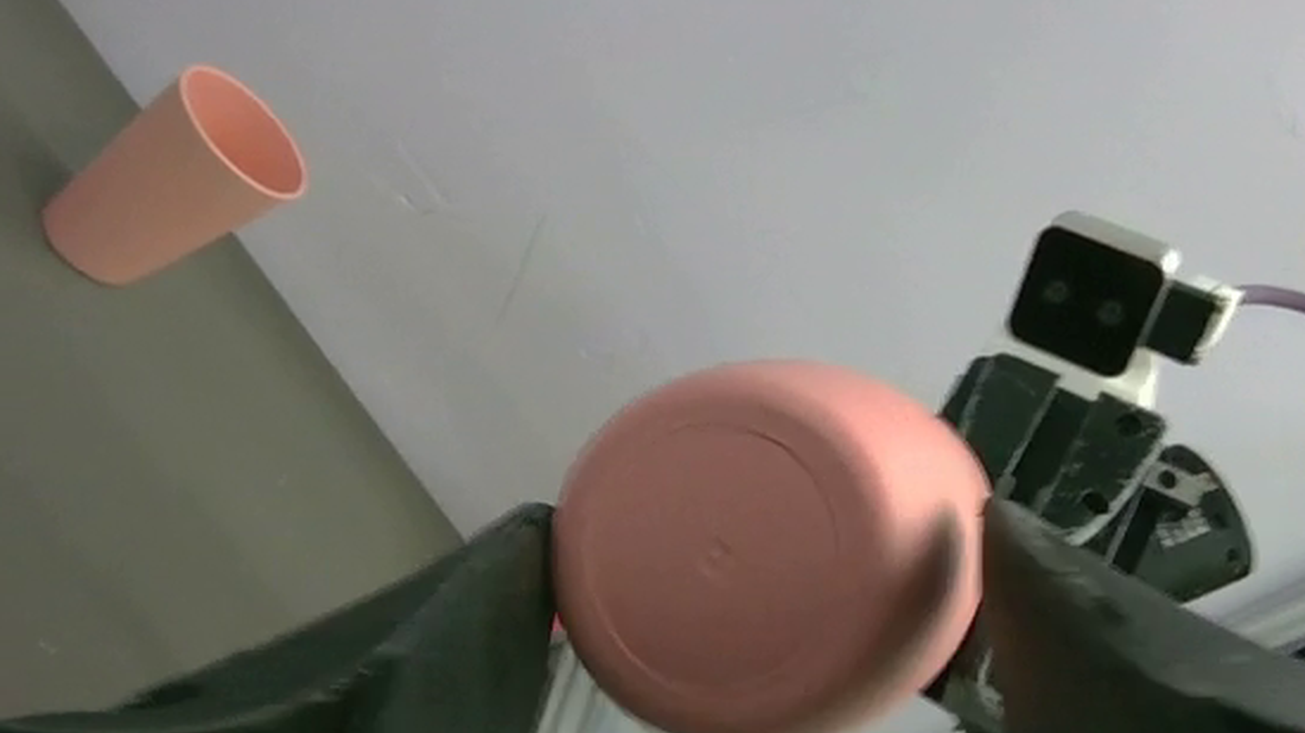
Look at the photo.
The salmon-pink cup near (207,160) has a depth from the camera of 50.6 centimetres.
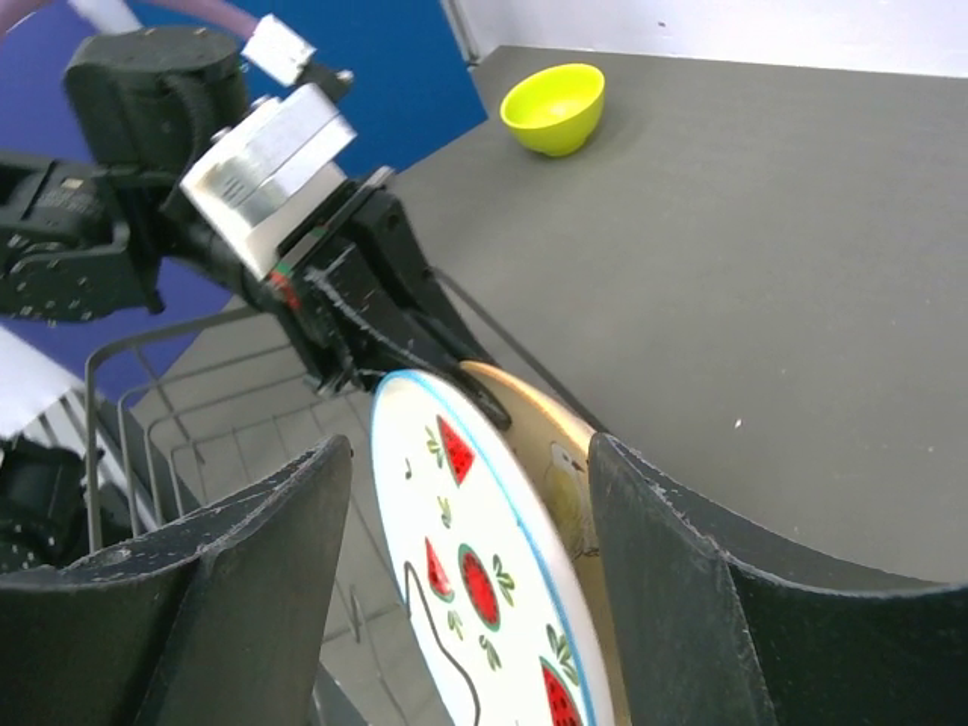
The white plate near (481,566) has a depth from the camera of 24.5 centimetres.
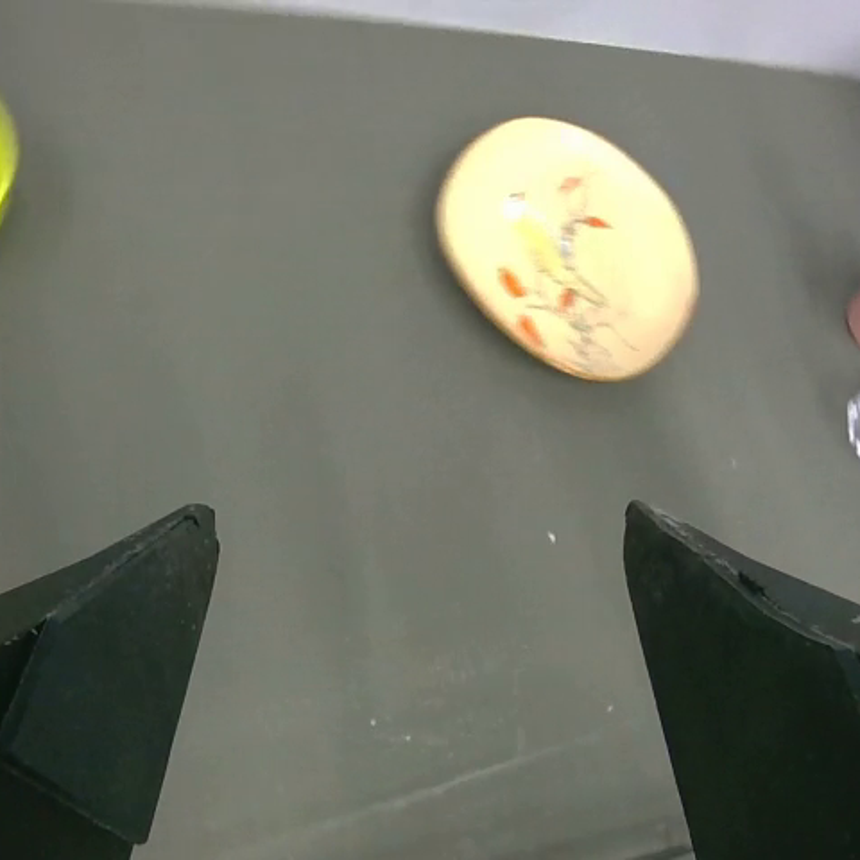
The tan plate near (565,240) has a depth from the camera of 50.5 centimetres.
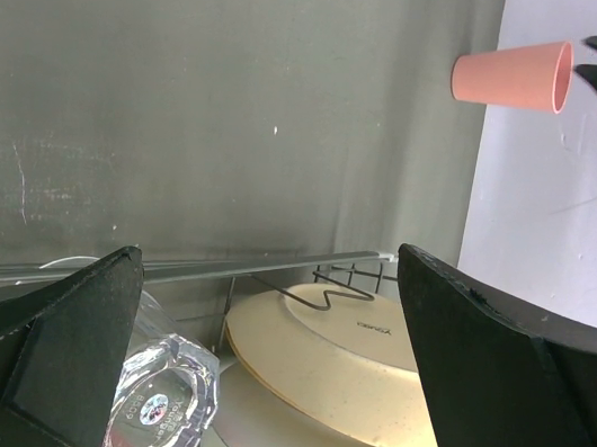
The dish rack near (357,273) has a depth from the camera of 49.8 centimetres.
